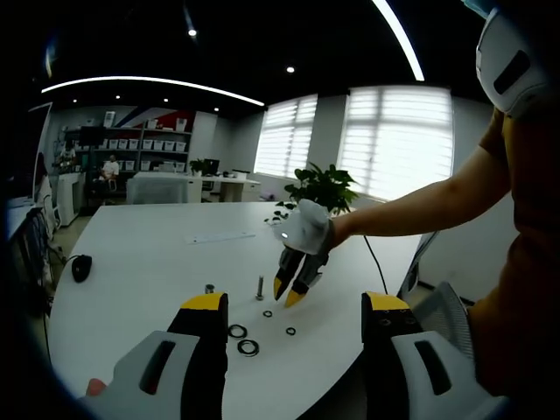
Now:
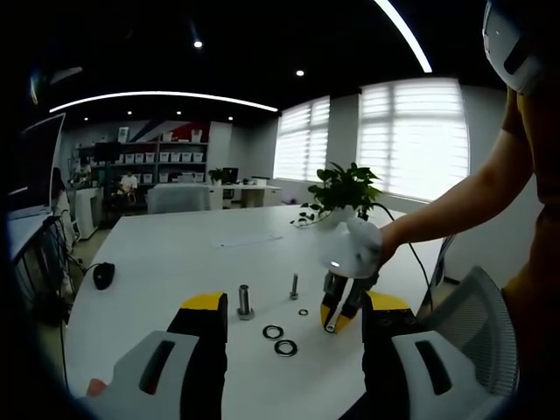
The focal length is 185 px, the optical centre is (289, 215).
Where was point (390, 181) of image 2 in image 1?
[370, 184]
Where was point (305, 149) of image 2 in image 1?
[288, 145]
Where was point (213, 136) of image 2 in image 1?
[198, 126]
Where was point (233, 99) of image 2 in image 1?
[221, 90]
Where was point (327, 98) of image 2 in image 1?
[315, 96]
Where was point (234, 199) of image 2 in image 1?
[214, 191]
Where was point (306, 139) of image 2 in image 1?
[290, 136]
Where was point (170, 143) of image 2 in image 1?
[154, 131]
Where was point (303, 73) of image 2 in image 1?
[293, 69]
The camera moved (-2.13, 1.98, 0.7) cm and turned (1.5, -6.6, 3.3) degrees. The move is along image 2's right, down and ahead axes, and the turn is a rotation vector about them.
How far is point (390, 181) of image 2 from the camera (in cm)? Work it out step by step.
In image 1: (370, 184)
Lens distortion: too large to triangulate
Depth by eye ≈ 217.9 cm
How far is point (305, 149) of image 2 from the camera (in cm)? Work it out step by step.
In image 1: (288, 145)
Lens distortion: small
With the camera's turn undone = (288, 145) rotated by (-1.5, 6.6, -3.3) degrees = (305, 150)
Parallax in y = 150 − 149 = 1 px, too small to triangulate
Depth by eye ≈ 353.9 cm
